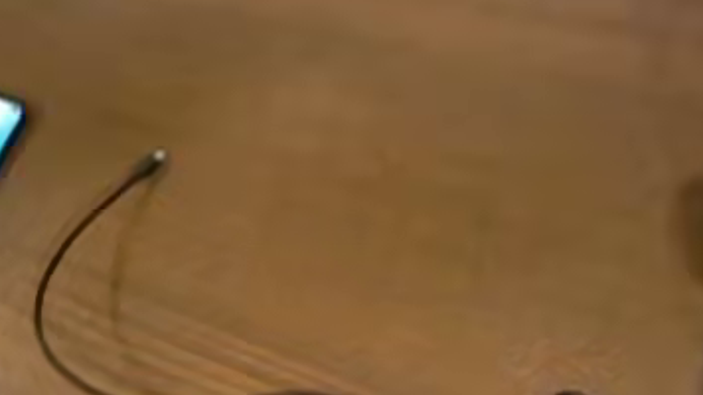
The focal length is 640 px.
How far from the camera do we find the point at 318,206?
0.427m

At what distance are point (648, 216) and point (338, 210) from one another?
18.7cm

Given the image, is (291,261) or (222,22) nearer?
(291,261)

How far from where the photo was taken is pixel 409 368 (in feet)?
1.277

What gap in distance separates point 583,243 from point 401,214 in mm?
109

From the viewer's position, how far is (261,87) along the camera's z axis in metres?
0.460

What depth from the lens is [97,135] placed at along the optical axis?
44.5 cm

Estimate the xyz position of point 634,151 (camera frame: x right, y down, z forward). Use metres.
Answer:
(0.177, -0.030, 0.442)

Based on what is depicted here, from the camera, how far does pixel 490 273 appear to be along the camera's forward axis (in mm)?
411

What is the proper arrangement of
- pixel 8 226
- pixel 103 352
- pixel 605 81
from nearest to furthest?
1. pixel 103 352
2. pixel 8 226
3. pixel 605 81

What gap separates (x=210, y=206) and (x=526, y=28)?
0.256 m

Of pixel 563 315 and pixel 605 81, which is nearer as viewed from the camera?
pixel 563 315

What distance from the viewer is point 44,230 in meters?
0.418

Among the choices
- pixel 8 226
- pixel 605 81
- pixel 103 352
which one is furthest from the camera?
pixel 605 81

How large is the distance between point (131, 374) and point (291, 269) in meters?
0.120

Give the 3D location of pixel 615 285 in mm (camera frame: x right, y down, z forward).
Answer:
(152, 51, 409)

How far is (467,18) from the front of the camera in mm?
481

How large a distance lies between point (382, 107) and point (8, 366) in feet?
0.994

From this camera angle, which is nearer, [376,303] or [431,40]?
[376,303]

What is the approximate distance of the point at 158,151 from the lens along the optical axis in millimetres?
441

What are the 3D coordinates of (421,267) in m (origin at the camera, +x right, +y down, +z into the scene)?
(0.041, 0.043, 0.412)

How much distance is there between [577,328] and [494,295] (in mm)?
48

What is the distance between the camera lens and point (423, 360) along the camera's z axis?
39.1cm
